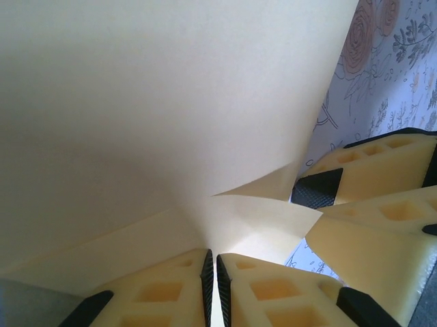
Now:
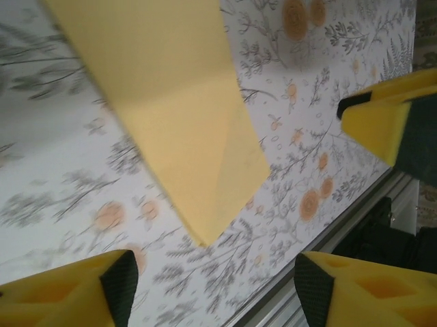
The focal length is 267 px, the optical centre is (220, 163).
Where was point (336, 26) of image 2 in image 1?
[407, 29]
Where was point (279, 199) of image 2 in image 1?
hidden
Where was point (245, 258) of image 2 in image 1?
out of view
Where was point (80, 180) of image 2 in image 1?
out of view
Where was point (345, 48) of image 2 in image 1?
[410, 60]
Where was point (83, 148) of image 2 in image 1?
out of view
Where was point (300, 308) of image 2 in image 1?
out of view
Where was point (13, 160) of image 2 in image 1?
out of view
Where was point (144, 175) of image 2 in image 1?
out of view
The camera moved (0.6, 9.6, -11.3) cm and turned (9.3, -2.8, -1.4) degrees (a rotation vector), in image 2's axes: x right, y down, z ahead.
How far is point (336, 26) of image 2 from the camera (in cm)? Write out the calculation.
Same point in image 1: (407, 29)
Lens distortion: small
With the camera's turn undone = (407, 29) rotated by (-9.3, 2.8, 1.4) degrees = (417, 80)
Disparity in x = 417 - 336 = 81 px
Pixels from centre = 417 - 220 = 197 px
Depth = (focal length * move right - pixels from centre * move ahead) / disparity = (267 * 0.6 - 197 * (-11.3)) / 81 = (160.2 - (-2226.1)) / 81 = 2386.3 / 81 = 29.5 cm
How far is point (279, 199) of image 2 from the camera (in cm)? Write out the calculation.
Same point in image 1: hidden, so can't triangulate
Estimated depth: about 27.7 cm
